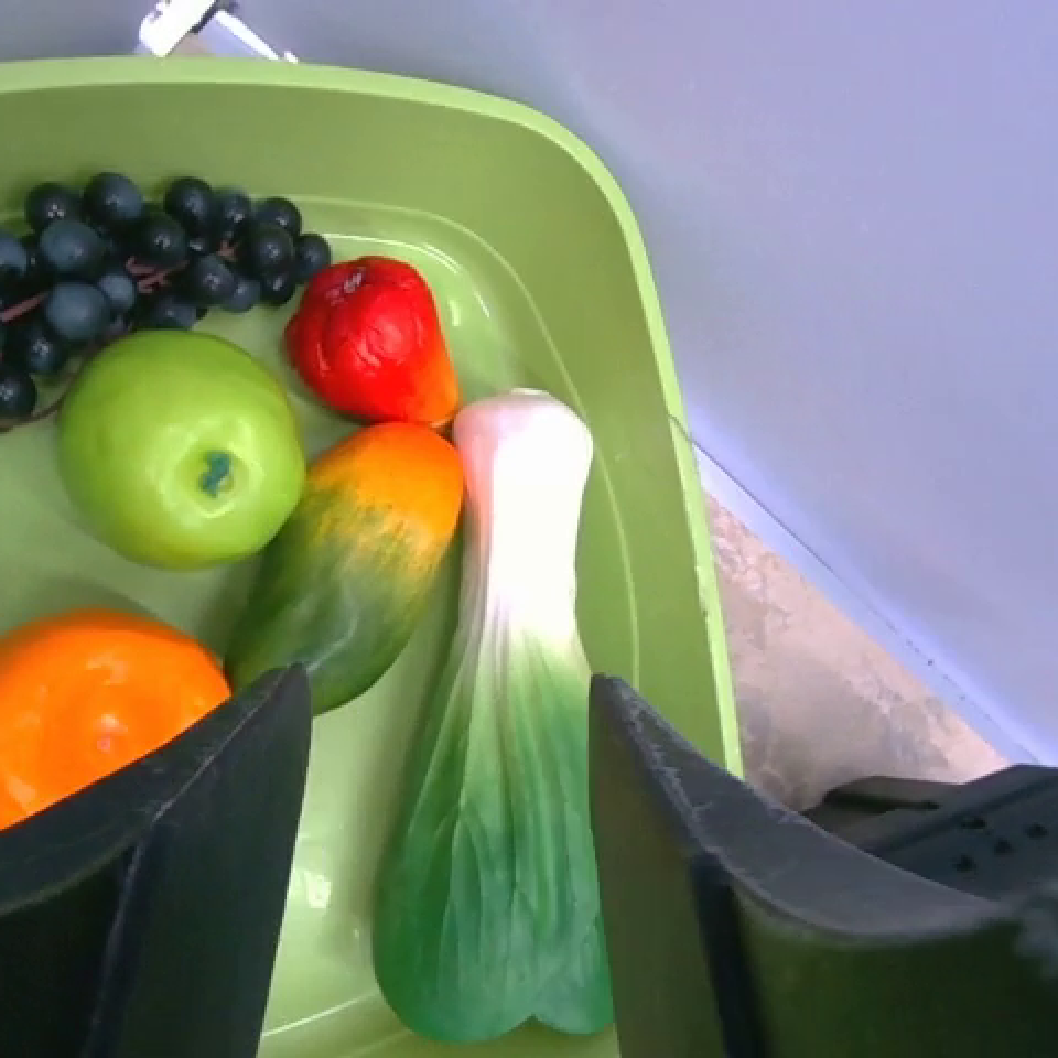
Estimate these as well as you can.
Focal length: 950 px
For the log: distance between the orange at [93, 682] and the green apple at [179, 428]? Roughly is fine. 8 centimeters.
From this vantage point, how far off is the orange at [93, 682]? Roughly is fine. 28 centimeters.
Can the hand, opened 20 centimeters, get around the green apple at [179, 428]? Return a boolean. True
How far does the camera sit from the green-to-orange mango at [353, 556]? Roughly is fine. 33 centimeters.
